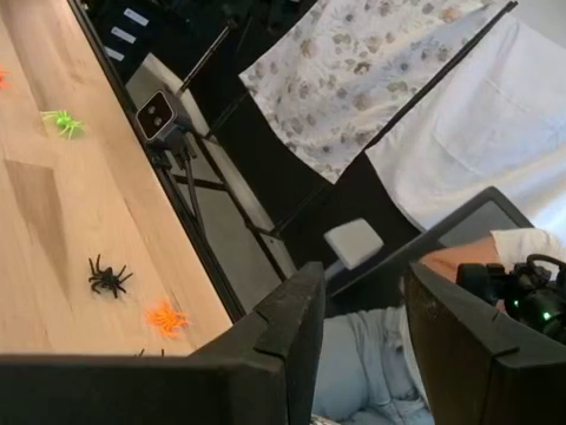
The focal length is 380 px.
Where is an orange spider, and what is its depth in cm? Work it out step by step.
Pixel: (168, 319)
Edge pixels: (156, 309), (178, 328)
Apparent span = sqrt((178 - 156)^2 + (328 - 309)^2) = 29 px
True span: about 2.1 cm
Depth = focal length * true span / apparent span = 380 * 2.1 / 29 = 27.5 cm
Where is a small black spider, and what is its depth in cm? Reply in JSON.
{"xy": [101, 278], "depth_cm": 26.2}
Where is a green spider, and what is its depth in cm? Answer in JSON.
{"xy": [67, 124], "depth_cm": 33.8}
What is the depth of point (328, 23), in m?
2.362
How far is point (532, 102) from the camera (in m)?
1.651
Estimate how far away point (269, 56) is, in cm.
255.7
